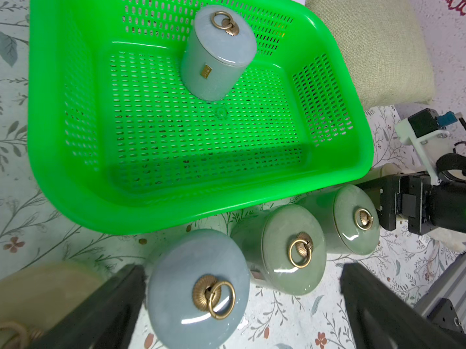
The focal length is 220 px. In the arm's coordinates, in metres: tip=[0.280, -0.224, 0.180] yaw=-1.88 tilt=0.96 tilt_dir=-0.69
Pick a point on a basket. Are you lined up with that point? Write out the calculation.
Basket: pixel (188, 209)
Going straight down, the gripper lands at: (196, 264)
Error right in the image ~ -0.010 m
Error up in the image ~ 0.036 m
Image right, in the arm's axes = (cos(yaw), sin(yaw)) = (cos(-1.88), sin(-1.88)) = (-0.304, -0.953)
Image up, in the arm's axes = (-sin(yaw), cos(yaw)) = (0.953, -0.304)
Move = error right * image right + error up * image up = -0.010 * (-0.304, -0.953) + 0.036 * (0.953, -0.304) = (0.037, -0.001) m
Goal = tip + move = (0.280, -0.224) + (0.037, -0.001) = (0.317, -0.225) m
Distance to move = sqrt(0.037**2 + (-0.001)**2) = 0.037 m
Lined up (within 0.02 m)? 0.037 >= 0.02, so no
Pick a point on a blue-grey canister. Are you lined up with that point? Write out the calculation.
Blue-grey canister: pixel (198, 289)
Going straight down, the gripper lands at: (196, 264)
Error right in the image ~ 0.002 m
Error up in the image ~ -0.015 m
Image right, in the arm's axes = (cos(yaw), sin(yaw)) = (cos(-1.88), sin(-1.88)) = (-0.304, -0.953)
Image up, in the arm's axes = (-sin(yaw), cos(yaw)) = (0.953, -0.304)
Move = error right * image right + error up * image up = 0.002 * (-0.304, -0.953) + (-0.015) * (0.953, -0.304) = (-0.015, 0.003) m
Goal = tip + move = (0.280, -0.224) + (-0.015, 0.003) = (0.265, -0.221) m
Distance to move = sqrt((-0.015)**2 + 0.003**2) = 0.015 m
Lined up (within 0.02 m)? 0.015 < 0.02, so yes
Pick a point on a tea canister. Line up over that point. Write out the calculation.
Tea canister: pixel (218, 55)
Going straight down, the gripper lands at: (196, 264)
Error right in the image ~ 0.008 m
Error up in the image ~ 0.196 m
Image right, in the arm's axes = (cos(yaw), sin(yaw)) = (cos(-1.88), sin(-1.88)) = (-0.304, -0.953)
Image up, in the arm's axes = (-sin(yaw), cos(yaw)) = (0.953, -0.304)
Move = error right * image right + error up * image up = 0.008 * (-0.304, -0.953) + 0.196 * (0.953, -0.304) = (0.184, -0.067) m
Goal = tip + move = (0.280, -0.224) + (0.184, -0.067) = (0.464, -0.291) m
Distance to move = sqrt(0.184**2 + (-0.067)**2) = 0.196 m
Lined up before moving (within 0.02 m)? 0.196 >= 0.02, so no
